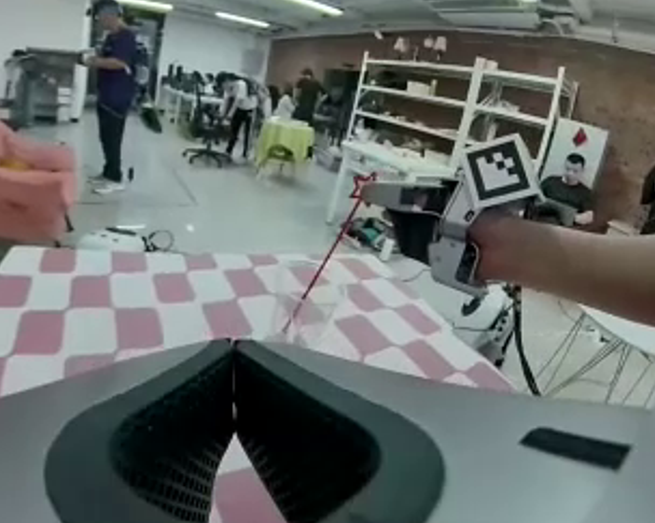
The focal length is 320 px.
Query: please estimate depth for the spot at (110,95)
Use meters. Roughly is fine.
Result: Approximately 2.01 m.
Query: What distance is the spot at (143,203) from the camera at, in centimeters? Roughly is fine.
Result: Approximately 237 cm.
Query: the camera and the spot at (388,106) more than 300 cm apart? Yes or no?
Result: Yes.
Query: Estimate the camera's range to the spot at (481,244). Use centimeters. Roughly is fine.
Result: Approximately 35 cm.
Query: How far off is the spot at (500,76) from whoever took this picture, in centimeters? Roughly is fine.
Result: Approximately 329 cm.
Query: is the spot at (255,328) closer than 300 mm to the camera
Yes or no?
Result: No.
